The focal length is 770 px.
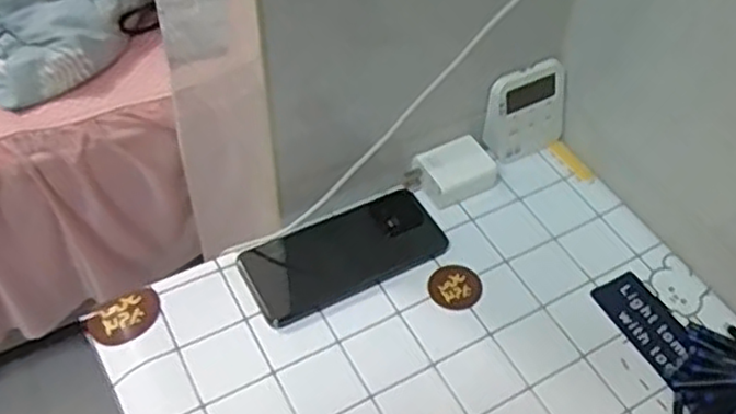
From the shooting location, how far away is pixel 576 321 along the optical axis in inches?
22.19

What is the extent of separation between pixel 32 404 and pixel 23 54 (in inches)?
24.35

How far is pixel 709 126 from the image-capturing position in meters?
0.53

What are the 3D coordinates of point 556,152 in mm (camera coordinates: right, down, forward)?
(171, -49, 679)

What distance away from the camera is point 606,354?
1.787 ft

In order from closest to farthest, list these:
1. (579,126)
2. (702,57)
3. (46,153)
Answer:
1. (702,57)
2. (579,126)
3. (46,153)

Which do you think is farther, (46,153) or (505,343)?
(46,153)

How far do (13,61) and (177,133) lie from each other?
0.744 ft

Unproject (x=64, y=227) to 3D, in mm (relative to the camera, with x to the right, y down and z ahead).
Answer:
(-410, 26, 1101)

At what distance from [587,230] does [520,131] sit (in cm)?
10.6

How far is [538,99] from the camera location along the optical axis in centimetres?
65.1

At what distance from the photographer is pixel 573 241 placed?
614 mm

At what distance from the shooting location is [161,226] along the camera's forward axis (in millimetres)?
1176

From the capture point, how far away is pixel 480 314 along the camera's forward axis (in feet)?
1.86

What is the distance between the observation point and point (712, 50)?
50.0cm

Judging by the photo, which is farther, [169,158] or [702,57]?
[169,158]

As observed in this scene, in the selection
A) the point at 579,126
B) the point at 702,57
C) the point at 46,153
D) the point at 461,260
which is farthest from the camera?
the point at 46,153

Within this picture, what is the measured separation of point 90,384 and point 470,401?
40.19 inches

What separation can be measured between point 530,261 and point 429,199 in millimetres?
97

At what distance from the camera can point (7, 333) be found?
3.915 ft

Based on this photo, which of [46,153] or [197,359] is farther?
[46,153]

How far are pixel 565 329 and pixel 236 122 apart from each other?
2.190 feet

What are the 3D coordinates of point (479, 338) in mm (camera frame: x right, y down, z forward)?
(81, 95, 554)
